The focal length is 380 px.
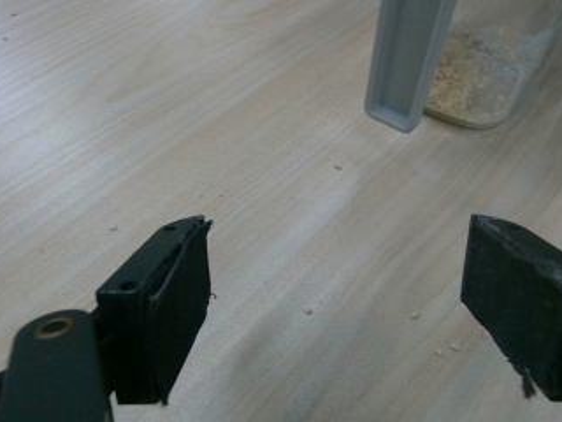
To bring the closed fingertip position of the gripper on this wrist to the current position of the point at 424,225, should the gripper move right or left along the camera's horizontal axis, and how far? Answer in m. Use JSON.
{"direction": "right", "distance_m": 0.038}

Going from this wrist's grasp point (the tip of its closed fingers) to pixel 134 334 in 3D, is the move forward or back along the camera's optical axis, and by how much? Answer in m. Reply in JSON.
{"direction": "back", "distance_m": 0.045}

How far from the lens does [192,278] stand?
0.086 meters

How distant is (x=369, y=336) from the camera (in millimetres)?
124

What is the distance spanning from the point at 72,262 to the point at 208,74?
0.384 feet

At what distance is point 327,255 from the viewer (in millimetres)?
142

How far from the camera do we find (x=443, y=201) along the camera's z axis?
0.490 ft

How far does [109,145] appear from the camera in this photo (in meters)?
0.184

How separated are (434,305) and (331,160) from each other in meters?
0.074

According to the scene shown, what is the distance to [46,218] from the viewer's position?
0.534ft

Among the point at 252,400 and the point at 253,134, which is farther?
the point at 253,134

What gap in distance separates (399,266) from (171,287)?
0.089 metres

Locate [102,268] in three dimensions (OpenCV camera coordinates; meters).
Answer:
(-0.067, 0.022, 0.148)

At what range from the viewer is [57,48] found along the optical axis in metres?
0.233

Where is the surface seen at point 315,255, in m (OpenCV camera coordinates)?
(0.013, 0.017, 0.142)

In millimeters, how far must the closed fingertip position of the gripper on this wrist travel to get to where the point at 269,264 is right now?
40

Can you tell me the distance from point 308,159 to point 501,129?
90mm

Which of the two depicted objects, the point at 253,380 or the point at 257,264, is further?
the point at 257,264

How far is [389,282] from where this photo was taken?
0.438 ft

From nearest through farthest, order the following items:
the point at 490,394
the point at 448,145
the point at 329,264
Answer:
the point at 490,394 → the point at 329,264 → the point at 448,145

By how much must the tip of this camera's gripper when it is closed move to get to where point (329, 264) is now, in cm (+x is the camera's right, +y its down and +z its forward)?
(0.0, 1.3, 2.8)

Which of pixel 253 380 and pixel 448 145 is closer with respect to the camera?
pixel 253 380

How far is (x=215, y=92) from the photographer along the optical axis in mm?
199

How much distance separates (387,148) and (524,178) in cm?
5.8

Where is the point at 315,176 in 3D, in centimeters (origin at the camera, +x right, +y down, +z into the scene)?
(1.5, -1.5, 16.3)

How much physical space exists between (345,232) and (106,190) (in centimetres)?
10.4

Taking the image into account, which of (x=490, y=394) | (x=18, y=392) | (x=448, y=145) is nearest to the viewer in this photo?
(x=18, y=392)
